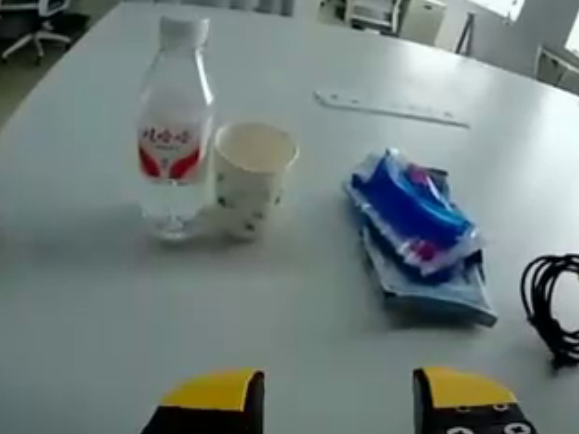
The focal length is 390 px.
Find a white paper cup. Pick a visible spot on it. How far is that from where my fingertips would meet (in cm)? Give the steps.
Where the fingertips would meet: at (331, 351), depth ≈ 12.4 cm
White paper cup: at (255, 155), depth ≈ 33.1 cm
Forward = object depth - fingertip depth = 33.1 - 12.4 = 20.7 cm
Right of the fingertips ≈ -6.9 cm
Down from the fingertips ≈ -8.8 cm
Distance = √(forward² + right² + down²) = √(20.7² + (-6.9)² + (-8.8)²) = 23.5 cm
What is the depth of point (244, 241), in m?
0.324
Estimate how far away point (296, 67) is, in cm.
69.5
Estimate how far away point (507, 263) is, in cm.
39.6
